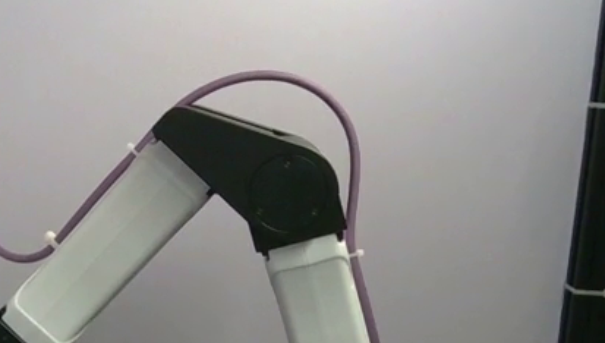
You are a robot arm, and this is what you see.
So how far away from us is the spot at pixel (235, 317) in this picture? Roughly is fine.
=> 786mm
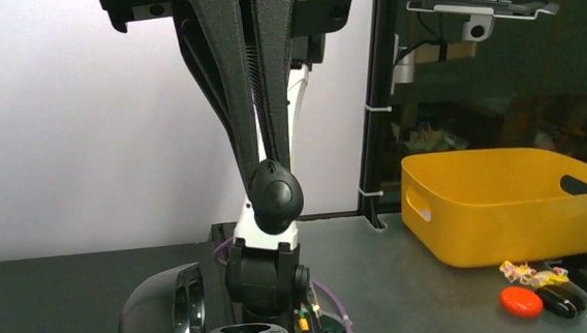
So how far away from us is the spot at pixel (342, 303) in this picture? Roughly is fine.
=> 630mm
